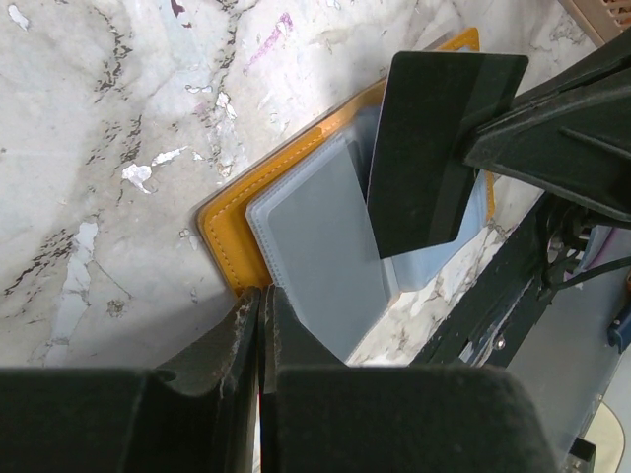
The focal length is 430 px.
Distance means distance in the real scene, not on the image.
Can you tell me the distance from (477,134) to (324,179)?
0.212 feet

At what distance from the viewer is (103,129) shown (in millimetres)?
105

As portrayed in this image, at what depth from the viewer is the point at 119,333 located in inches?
4.73

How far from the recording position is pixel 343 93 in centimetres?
16.5

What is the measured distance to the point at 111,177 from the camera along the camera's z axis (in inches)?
4.31

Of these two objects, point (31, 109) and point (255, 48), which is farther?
point (255, 48)

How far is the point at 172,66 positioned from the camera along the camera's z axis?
115 millimetres

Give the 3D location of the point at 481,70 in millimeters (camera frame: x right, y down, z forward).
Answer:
(59, -59, 157)

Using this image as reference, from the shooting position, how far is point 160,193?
12.0 cm

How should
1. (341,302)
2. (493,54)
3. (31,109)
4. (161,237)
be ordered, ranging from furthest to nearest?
(341,302), (493,54), (161,237), (31,109)

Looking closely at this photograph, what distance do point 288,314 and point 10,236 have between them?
7.0 centimetres

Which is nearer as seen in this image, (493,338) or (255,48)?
(255,48)

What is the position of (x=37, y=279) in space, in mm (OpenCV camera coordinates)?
(-70, 11, 102)

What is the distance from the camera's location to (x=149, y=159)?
0.12 metres

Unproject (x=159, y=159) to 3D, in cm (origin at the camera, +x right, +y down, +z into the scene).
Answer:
(-4.4, -2.2, 11.8)

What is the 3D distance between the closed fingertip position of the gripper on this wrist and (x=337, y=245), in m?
0.04

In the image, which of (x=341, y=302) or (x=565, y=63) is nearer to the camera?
(x=341, y=302)

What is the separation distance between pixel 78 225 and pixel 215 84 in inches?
2.22

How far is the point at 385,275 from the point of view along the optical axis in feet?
0.66

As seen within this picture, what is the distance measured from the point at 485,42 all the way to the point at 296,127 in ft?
0.47

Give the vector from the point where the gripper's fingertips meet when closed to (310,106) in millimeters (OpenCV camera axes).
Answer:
(16, -67, 6)

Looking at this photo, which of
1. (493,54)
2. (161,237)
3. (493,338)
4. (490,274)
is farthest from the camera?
(493,338)

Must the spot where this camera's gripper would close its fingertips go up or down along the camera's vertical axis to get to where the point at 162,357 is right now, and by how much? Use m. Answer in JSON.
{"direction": "down", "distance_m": 0.018}

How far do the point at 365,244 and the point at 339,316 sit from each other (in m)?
0.03

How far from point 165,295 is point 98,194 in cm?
3.7

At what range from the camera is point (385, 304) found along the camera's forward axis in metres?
0.21

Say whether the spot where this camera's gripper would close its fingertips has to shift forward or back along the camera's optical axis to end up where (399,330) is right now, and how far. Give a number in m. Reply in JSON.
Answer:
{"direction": "forward", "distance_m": 0.087}
